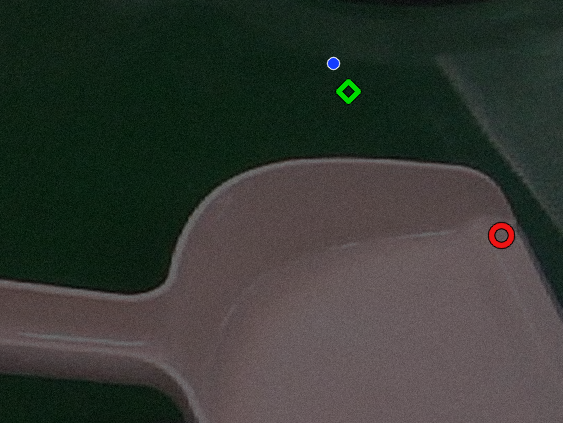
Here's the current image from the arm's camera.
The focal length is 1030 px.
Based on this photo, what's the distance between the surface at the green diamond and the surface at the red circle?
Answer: 0.124m
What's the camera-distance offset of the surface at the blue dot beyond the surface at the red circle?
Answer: 0.098m
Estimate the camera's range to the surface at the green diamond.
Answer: 0.544m
